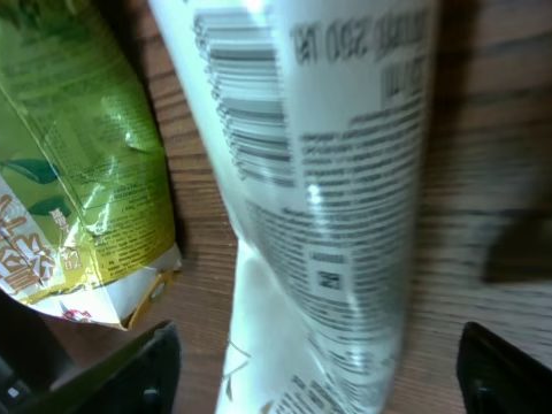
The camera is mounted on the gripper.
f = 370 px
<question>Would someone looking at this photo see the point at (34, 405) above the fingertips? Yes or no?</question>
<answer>No</answer>
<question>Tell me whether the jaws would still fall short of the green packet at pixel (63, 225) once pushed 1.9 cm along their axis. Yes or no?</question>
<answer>Yes</answer>
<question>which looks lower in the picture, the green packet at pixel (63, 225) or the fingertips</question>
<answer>The fingertips</answer>
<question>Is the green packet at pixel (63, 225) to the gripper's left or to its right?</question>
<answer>Left</answer>
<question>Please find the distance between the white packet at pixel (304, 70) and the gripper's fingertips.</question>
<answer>68 mm</answer>
